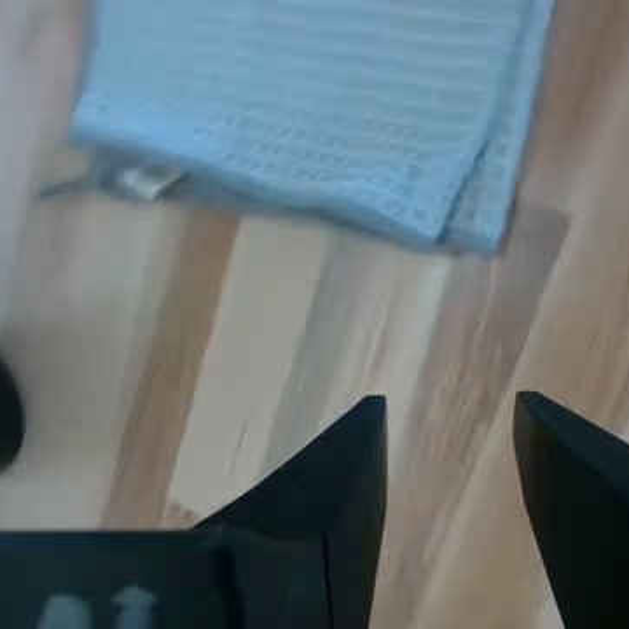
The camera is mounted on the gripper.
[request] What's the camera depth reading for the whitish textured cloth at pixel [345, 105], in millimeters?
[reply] 224 mm
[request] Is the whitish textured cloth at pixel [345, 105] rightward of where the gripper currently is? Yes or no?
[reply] no
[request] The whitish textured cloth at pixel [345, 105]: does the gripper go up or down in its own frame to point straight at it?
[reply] up
